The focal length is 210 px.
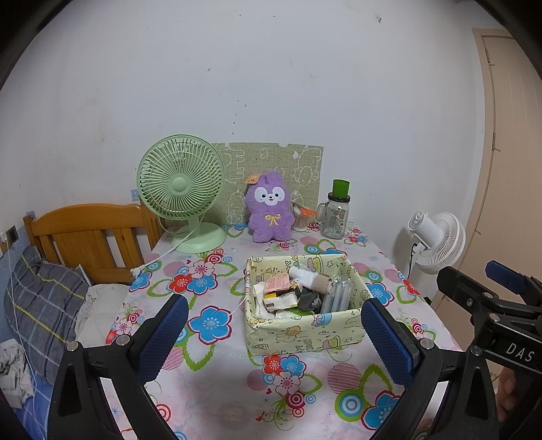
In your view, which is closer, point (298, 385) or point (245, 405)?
point (245, 405)

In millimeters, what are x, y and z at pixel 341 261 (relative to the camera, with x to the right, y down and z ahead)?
(137, 51, 401)

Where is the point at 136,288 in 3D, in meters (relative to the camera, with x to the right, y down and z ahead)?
(-0.327, 0.125, 0.408)

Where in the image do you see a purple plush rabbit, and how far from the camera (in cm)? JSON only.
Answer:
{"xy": [270, 209], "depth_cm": 60.7}

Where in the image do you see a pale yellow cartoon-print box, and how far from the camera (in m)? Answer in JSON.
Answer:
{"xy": [301, 333], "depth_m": 0.266}

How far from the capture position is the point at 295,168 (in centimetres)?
67.7

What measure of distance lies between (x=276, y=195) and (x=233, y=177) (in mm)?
162

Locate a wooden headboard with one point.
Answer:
(88, 237)

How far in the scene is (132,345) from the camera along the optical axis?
0.061 m

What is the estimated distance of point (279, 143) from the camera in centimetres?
63.1

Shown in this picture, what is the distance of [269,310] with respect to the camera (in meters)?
0.298

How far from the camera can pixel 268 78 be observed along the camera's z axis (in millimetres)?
520

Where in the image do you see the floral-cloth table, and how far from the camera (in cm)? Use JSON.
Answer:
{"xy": [216, 382], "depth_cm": 25.0}

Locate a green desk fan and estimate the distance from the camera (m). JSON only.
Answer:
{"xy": [183, 189], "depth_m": 0.431}

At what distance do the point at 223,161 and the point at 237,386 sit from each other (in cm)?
61.4

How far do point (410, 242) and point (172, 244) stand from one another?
1065mm

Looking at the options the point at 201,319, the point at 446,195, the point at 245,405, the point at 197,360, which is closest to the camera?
the point at 245,405

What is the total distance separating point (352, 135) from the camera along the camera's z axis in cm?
64.2

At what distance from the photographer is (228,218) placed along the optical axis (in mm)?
728

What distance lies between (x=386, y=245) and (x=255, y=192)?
0.671 m

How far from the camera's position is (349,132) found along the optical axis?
63.5 cm

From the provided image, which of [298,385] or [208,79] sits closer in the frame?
[298,385]
